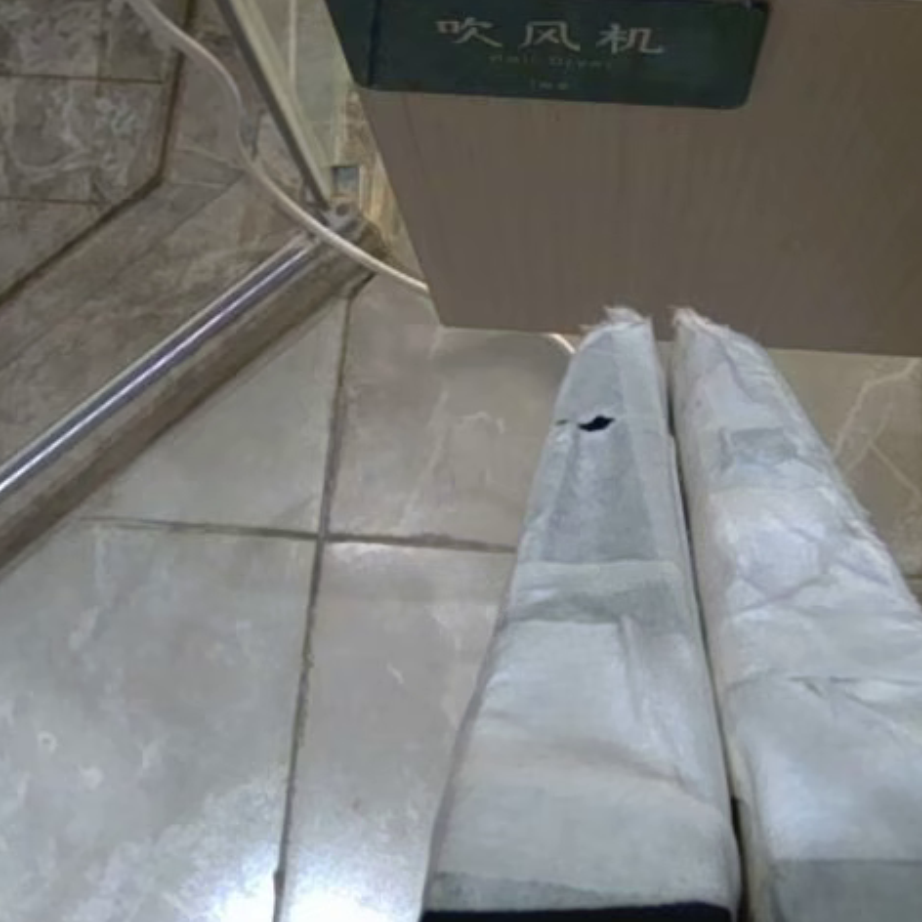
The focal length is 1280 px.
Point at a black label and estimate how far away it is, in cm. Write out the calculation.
Pixel: (549, 45)
Edges: (336, 33), (760, 53)
Size in pixels = sqrt((760 - 336)^2 + (53 - 33)^2) = 424 px
Physical size: about 9.5 cm
Depth = focal length * physical size / size in pixels = 1280 * 9.5 / 424 = 28.7 cm
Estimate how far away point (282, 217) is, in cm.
70.3
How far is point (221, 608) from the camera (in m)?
0.686
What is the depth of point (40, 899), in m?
0.651
